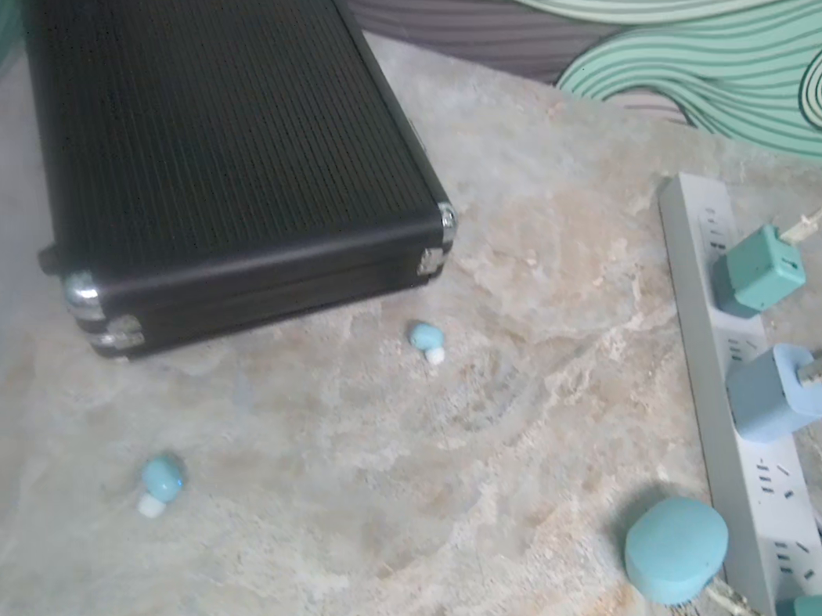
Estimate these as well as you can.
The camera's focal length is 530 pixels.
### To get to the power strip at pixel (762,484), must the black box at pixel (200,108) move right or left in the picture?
right

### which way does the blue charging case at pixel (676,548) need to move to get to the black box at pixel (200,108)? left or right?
left

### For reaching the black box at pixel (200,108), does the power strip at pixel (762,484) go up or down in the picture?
up

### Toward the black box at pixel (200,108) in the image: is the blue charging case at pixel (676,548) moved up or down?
up

